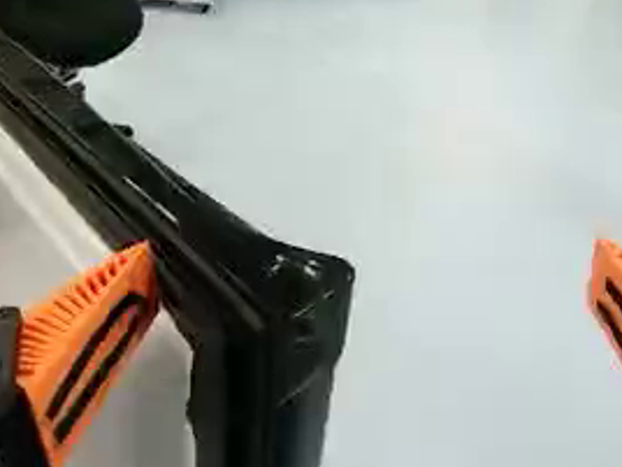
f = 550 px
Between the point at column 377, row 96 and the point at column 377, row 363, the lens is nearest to the point at column 377, row 363.
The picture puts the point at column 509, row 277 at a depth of 142 centimetres.
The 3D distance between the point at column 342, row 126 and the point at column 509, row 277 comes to 88 centimetres.
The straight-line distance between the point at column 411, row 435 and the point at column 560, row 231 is 87 centimetres.
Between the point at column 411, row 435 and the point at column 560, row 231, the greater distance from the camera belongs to the point at column 560, row 231.
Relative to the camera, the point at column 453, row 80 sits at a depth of 253 centimetres.
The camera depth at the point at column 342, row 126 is 202 centimetres.
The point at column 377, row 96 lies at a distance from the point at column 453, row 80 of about 50 centimetres.
